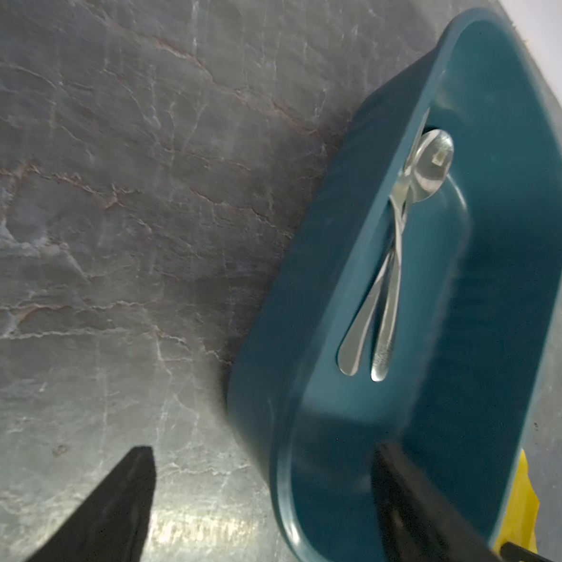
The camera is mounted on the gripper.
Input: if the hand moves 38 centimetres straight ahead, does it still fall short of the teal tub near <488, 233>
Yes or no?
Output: No
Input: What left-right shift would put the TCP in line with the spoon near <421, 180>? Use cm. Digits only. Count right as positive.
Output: 11.3
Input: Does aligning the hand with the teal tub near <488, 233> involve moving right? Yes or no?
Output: Yes
